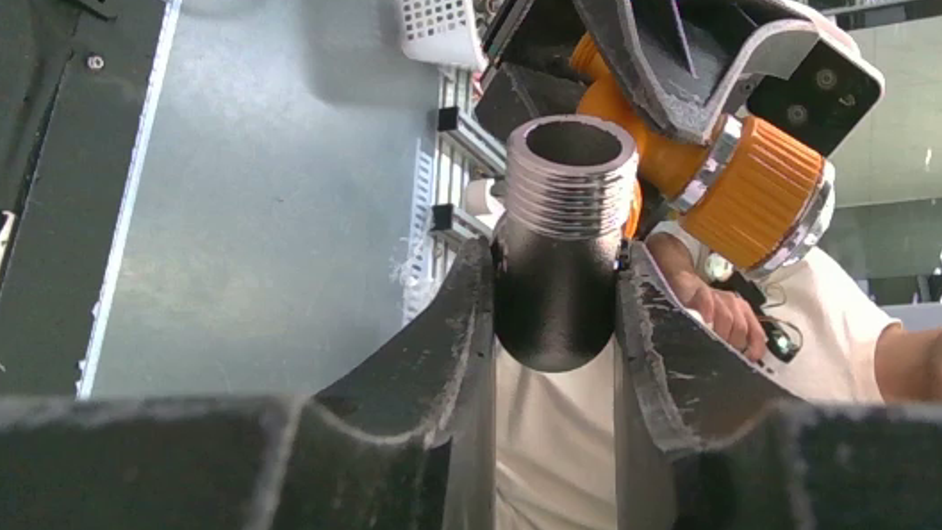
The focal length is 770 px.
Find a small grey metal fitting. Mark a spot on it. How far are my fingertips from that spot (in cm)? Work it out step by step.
Where the fingertips would meet: pixel (561, 253), depth ~ 14.9 cm
Small grey metal fitting: pixel (566, 240), depth ~ 11.5 cm
Ahead = object depth - fingertip depth = 11.5 - 14.9 = -3.4 cm
Right of the fingertips ~ 0.1 cm
Down from the fingertips ~ -0.6 cm
Straight-line distance = sqrt(ahead**2 + right**2 + down**2) = sqrt((-3.4)**2 + 0.1**2 + (-0.6)**2) = 3.5 cm
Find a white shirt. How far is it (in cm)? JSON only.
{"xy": [577, 445], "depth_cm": 102.3}
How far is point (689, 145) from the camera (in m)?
0.200
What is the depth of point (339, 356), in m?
0.670
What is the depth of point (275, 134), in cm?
63.1
